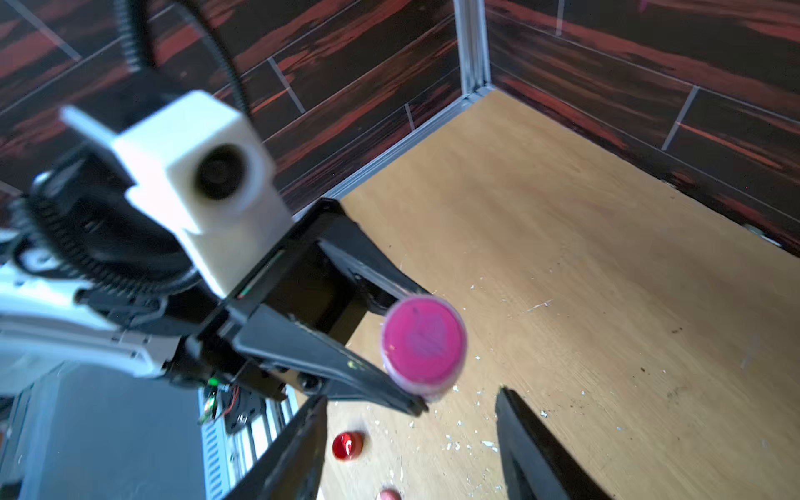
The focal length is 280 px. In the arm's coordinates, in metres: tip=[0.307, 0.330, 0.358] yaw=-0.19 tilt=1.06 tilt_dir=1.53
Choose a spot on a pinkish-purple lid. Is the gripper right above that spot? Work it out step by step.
Pinkish-purple lid: pixel (423, 342)
Spot straight below the gripper: (413, 409)
Offset right in the image ≈ 0.008 m
Offset up in the image ≈ 0.018 m
Image right, in the arm's axes = (cos(yaw), sin(yaw)) = (cos(-0.19), sin(-0.19)) = (0.982, -0.189)
Image up, in the arm's axes = (-sin(yaw), cos(yaw)) = (0.189, 0.982)
Move = offset right × image right + offset up × image up = 0.008 × (0.982, -0.189) + 0.018 × (0.189, 0.982) = (0.011, 0.016) m
Goal = tip + move = (0.307, 0.330) + (0.011, 0.016) = (0.318, 0.346) m
Length of the move = √(0.011² + 0.016²) = 0.019 m
Lined up (within 0.02 m)? 0.019 < 0.02, so yes
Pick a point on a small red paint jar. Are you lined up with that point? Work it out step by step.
Small red paint jar: pixel (348, 443)
Spot straight below the gripper: (413, 409)
Offset right in the image ≈ -0.176 m
Offset up in the image ≈ -0.012 m
Image right, in the arm's axes = (cos(yaw), sin(yaw)) = (cos(-0.19), sin(-0.19)) = (0.982, -0.189)
Image up, in the arm's axes = (-sin(yaw), cos(yaw)) = (0.189, 0.982)
Move = offset right × image right + offset up × image up = -0.176 × (0.982, -0.189) + (-0.012) × (0.189, 0.982) = (-0.175, 0.021) m
Goal = tip + move = (0.307, 0.330) + (-0.175, 0.021) = (0.132, 0.351) m
Length of the move = √((-0.175)² + 0.021²) = 0.176 m
Lined up (within 0.02 m)? 0.176 ≥ 0.02, so no
